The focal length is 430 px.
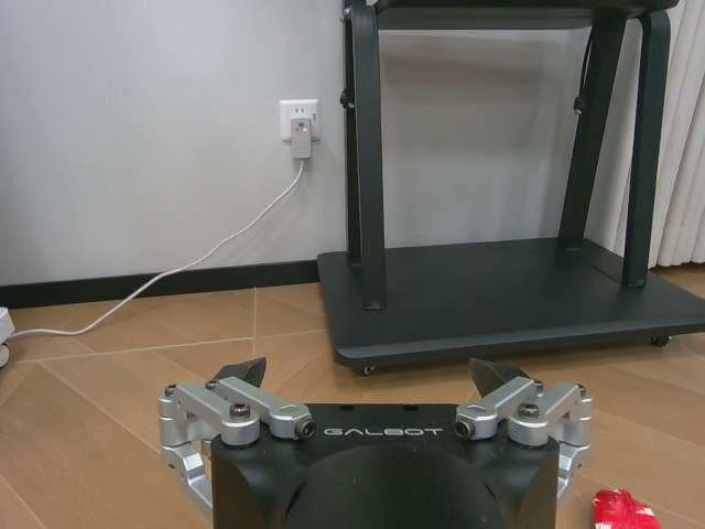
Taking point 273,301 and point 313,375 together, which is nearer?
point 313,375

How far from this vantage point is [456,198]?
1087mm

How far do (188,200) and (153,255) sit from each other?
0.528 ft

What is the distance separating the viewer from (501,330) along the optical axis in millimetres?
728

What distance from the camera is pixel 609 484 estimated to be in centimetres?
54.5

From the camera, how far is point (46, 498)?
1.727ft

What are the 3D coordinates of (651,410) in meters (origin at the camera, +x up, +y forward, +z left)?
(-0.222, 0.661, -0.472)

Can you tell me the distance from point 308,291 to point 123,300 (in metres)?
0.42

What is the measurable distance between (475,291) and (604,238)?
17.69 inches

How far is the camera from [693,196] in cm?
101.1

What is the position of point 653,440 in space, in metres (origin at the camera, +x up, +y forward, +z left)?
(-0.248, 0.609, -0.438)

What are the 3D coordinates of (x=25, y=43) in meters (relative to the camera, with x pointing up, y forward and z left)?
(0.424, 0.801, 0.608)

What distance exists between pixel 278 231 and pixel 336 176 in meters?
0.19

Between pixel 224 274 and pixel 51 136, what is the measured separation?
456mm

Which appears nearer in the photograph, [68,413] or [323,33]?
[68,413]

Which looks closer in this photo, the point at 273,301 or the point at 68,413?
the point at 68,413

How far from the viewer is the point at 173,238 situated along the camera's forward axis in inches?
39.26

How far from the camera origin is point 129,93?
0.86 metres

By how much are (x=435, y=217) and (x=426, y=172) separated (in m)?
0.12

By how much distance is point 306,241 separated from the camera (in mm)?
1058

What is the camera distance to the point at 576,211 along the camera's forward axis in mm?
1005
